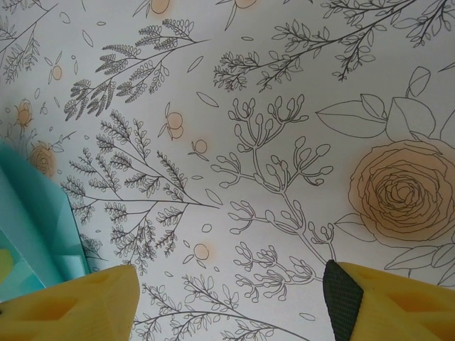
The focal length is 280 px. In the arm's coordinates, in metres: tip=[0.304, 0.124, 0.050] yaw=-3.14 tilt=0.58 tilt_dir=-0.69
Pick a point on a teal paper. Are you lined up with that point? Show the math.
Teal paper: pixel (37, 219)
Where the gripper would land: (270, 240)
Offset right in the image ~ -0.179 m
Offset up in the image ~ -0.009 m (as if seen from straight overhead; perspective puts the point's pixel above the landing spot)
Image right, in the arm's axes = (cos(yaw), sin(yaw)) = (cos(-3.14), sin(-3.14)) = (-1.000, -0.002)
Image up, in the arm's axes = (-sin(yaw), cos(yaw)) = (0.002, -1.000)
Move = offset right * image right + offset up * image up = -0.179 * (-1.000, -0.002) + (-0.009) * (0.002, -1.000) = (0.179, 0.009) m
Target = tip + move = (0.304, 0.124) + (0.179, 0.009) = (0.483, 0.133) m
Length of the move = sqrt(0.179**2 + 0.009**2) = 0.179 m
Lined up (within 0.02 m)? 0.179 >= 0.02, so no
